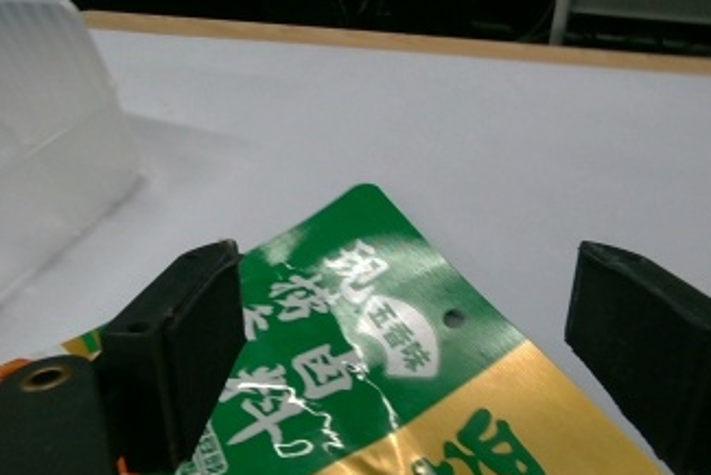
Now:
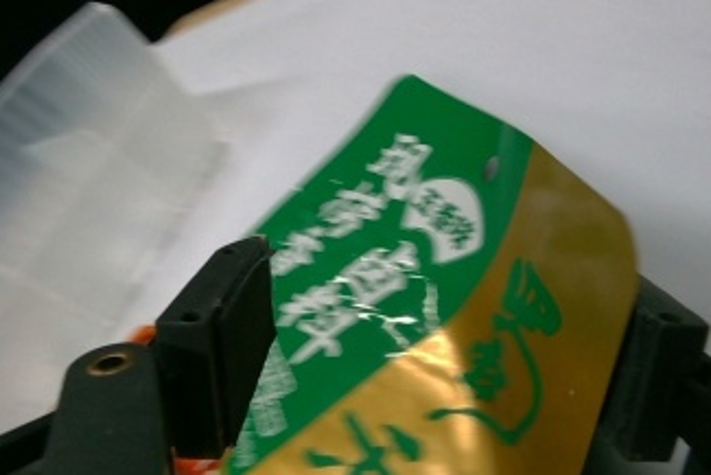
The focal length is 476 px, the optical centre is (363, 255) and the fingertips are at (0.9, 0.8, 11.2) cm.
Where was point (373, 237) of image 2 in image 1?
[324, 332]
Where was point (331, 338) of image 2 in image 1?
[274, 424]
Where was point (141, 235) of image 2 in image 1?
[28, 252]
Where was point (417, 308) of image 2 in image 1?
[366, 413]
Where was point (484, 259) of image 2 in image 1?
[440, 389]
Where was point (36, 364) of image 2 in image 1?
out of view
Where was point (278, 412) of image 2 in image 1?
out of view
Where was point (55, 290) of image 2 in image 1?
out of view
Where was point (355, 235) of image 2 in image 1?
[304, 323]
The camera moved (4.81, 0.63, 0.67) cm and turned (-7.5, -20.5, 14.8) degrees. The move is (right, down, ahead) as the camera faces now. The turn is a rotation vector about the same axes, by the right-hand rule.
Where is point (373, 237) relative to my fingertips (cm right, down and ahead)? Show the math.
In image 1: (324, 332)
Lens distortion: small
With the camera's turn undone = (324, 332) rotated by (7.5, 20.5, -14.8) degrees = (509, 256)
Shift in x = 509 - 373 = 136 px
Pixels from centre = 509 - 363 = 146 px
Depth = (focal length * move right - pixels from centre * move ahead) / shift = (476 * 4.81 - 146 * 0.67) / 136 = (2289.56 - 97.82) / 136 = 2191.74 / 136 = 16.1 cm
Right of the camera = (x - centre x) * depth / focal length = (373 - 363) * 16.1 / 476 = 0.3 cm
Down from the camera = (y - centre y) * depth / focal length = (237 - 255) * 16.1 / 476 = -0.6 cm
From the fingertips = (right, down, depth) - fingertips = (0.3, -0.6, 16.1) - (0.9, 0.8, 11.2) = (-0.6, -1.4, 4.9) cm
Between the fingers? no
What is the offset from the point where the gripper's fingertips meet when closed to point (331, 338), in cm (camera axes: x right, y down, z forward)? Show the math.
In image 1: (274, 424)
Lens distortion: small
With the camera's turn undone = (274, 424) rotated by (7.5, 20.5, -14.8) degrees = (482, 353)
Shift in x = 482 - 331 = 151 px
Pixels from centre = 482 - 363 = 119 px
Depth = (focal length * move right - pixels from centre * move ahead) / shift = (476 * 4.81 - 119 * 0.67) / 151 = (2289.56 - 79.73) / 151 = 2209.83 / 151 = 14.6 cm
Right of the camera = (x - centre x) * depth / focal length = (331 - 363) * 14.6 / 476 = -1.0 cm
Down from the camera = (y - centre y) * depth / focal length = (338 - 255) * 14.6 / 476 = 2.5 cm
From the fingertips = (right, down, depth) - fingertips = (-1.0, 2.5, 14.6) - (0.9, 0.8, 11.2) = (-1.9, 1.7, 3.4) cm
Between the fingers? no
